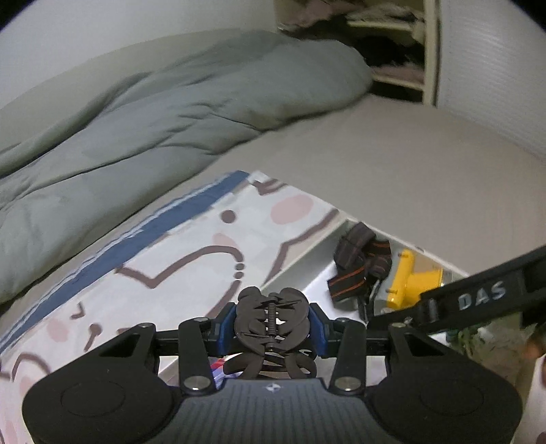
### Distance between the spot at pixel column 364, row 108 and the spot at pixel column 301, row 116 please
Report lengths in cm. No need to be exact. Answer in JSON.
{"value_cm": 26}

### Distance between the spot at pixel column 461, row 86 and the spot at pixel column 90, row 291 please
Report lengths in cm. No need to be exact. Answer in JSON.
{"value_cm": 127}

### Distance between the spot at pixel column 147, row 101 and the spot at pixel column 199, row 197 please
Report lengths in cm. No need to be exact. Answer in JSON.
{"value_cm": 38}

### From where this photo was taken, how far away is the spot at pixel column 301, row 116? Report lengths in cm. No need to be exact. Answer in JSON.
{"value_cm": 75}

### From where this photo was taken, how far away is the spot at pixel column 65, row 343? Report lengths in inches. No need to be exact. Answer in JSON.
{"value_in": 9}

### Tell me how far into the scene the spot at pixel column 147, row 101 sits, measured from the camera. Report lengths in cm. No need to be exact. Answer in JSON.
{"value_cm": 54}

